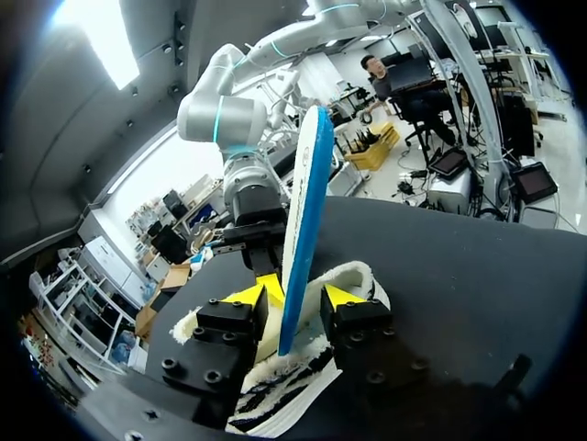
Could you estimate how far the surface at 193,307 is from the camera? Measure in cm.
39.5 cm

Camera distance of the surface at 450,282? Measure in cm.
13.5 cm

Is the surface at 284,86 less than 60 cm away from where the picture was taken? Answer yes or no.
no

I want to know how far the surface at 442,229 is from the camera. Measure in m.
0.186 m

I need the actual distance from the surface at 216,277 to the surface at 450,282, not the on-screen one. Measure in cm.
48.0 cm

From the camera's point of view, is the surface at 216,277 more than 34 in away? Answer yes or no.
no

